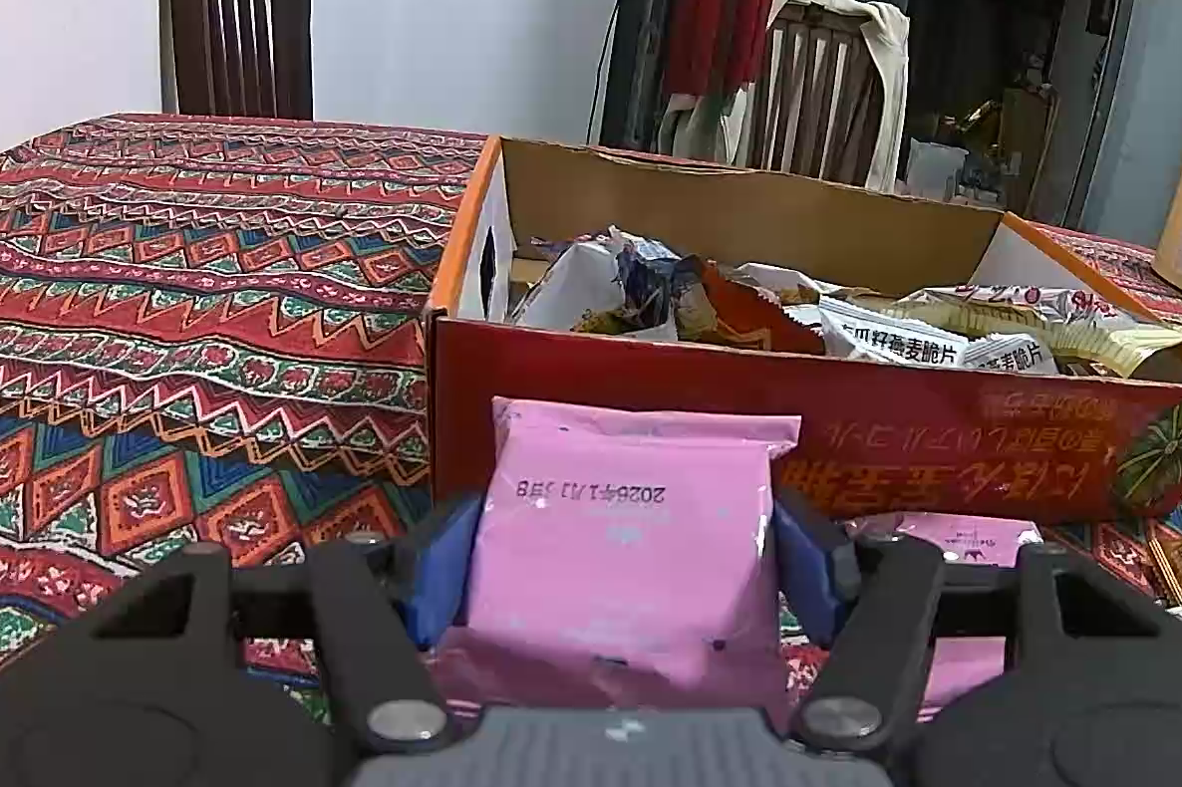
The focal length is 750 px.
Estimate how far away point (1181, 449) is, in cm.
25.1
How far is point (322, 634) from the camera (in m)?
0.075
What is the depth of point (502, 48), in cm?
182.9
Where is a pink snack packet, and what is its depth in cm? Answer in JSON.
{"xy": [624, 570], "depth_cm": 12.8}
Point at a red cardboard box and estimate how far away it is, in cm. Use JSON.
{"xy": [1049, 448], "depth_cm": 23.7}
